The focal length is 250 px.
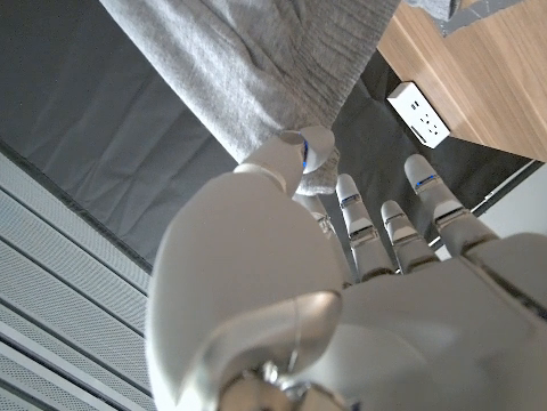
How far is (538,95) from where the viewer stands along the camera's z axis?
0.242m

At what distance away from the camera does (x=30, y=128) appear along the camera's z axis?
2.368ft

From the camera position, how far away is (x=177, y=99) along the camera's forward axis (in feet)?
2.128

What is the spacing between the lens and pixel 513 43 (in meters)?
0.230

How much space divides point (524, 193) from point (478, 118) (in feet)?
4.429

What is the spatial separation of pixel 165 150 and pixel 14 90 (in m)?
0.359

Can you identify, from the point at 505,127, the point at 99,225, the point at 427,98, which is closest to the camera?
the point at 505,127

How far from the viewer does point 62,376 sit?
113.2 centimetres

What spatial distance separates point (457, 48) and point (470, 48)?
0.083ft

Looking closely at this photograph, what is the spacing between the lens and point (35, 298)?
119.9 cm

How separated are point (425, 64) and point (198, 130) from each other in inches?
20.11

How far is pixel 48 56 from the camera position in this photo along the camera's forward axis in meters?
0.662

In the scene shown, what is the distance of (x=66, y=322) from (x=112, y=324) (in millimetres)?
166

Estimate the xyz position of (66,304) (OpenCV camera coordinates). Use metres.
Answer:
(-0.912, 0.410, 1.248)

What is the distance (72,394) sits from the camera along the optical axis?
44.49 inches

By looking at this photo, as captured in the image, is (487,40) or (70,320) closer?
(487,40)

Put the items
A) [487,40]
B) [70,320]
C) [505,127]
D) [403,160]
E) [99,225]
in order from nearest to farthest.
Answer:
[487,40] → [505,127] → [403,160] → [99,225] → [70,320]

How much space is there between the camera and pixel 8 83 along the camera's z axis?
27.43 inches

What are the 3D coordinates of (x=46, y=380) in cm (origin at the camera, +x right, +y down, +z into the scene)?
(-89.1, 64.4, 110.7)

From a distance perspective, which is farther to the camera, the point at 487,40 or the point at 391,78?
the point at 391,78

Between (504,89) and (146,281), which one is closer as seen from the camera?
(504,89)

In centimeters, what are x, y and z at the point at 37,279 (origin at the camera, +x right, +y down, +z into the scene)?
(-101.8, 30.0, 124.0)

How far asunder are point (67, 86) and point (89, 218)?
0.308 m
